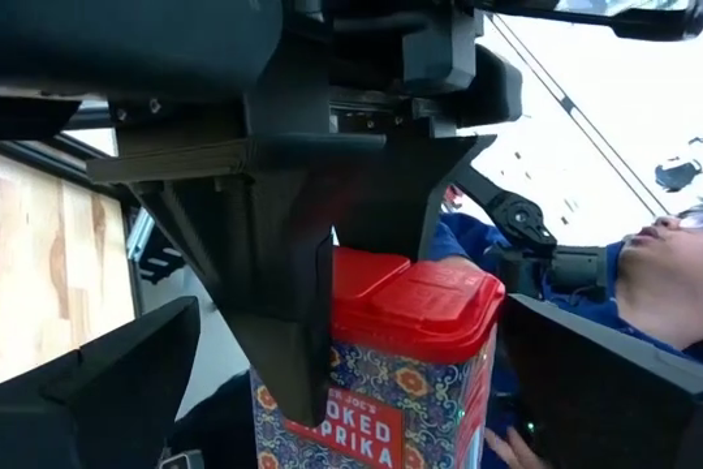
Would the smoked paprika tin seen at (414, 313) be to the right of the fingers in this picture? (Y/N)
Y
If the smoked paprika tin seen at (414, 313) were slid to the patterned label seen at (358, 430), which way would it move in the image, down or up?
down
